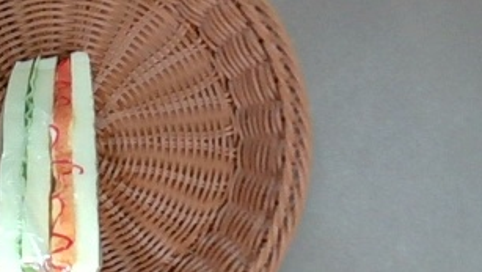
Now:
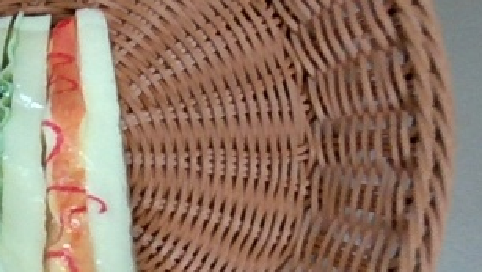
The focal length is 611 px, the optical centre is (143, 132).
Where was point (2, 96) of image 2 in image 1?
[27, 111]
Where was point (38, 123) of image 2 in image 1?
[46, 126]
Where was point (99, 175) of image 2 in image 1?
[80, 153]
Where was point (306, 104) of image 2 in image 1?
[229, 98]
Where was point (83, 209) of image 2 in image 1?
[70, 172]
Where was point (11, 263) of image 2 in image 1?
[31, 201]
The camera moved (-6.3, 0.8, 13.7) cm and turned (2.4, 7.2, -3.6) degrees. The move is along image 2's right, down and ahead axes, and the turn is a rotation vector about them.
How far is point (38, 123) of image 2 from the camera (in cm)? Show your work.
In image 1: (46, 126)
Lens distortion: small
With the camera's turn undone = (46, 126) rotated by (-2.4, -7.2, 3.6) degrees = (-35, 143)
Parallax in x = -35 − 38 = -73 px
Pixels from centre = -35 − 143 = -178 px
Depth = (focal length × move right − pixels from centre × move ahead) / parallax = (611 × (-6.3) − (-178) × 13.7) / (-73) = (-3849.3 − (-2438.6)) / (-73) = -1410.7 / (-73) = 19.3 cm
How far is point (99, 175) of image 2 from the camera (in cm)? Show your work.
In image 1: (80, 153)
Lens distortion: small
With the camera's turn undone = (80, 153) rotated by (-2.4, -7.2, 3.6) degrees = (-1, 173)
Parallax in x = -1 − 99 = -100 px
Pixels from centre = -1 − 143 = -144 px
Depth = (focal length × move right − pixels from centre × move ahead) / parallax = (611 × (-6.3) − (-144) × 13.7) / (-100) = (-3849.3 − (-1972.8)) / (-100) = -1876.5 / (-100) = 18.8 cm
